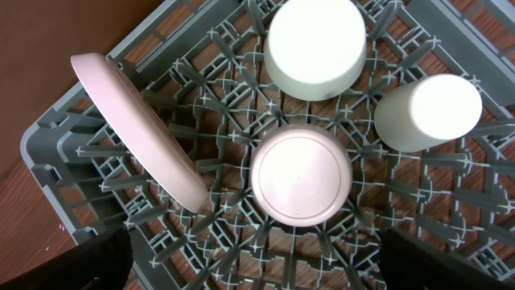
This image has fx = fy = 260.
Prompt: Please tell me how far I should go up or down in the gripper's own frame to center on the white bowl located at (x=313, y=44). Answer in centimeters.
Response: 5.3 up

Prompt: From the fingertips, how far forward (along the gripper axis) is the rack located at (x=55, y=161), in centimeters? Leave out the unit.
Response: 22.4

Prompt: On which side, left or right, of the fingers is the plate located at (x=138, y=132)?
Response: left

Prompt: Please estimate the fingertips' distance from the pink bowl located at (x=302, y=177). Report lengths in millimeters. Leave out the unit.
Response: 174

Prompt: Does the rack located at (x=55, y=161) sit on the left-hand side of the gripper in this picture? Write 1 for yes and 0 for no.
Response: 1

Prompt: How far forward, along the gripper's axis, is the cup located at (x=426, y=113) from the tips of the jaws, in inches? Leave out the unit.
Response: 5.7

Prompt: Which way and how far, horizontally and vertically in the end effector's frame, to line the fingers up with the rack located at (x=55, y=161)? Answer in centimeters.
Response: 26.2 left, then 9.0 down

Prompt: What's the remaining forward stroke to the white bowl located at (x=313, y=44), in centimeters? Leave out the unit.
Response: 21.2

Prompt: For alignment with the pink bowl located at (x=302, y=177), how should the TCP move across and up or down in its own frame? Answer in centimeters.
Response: 4.6 right, then 6.8 down

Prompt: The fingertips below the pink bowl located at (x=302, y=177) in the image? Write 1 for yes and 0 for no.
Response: 1

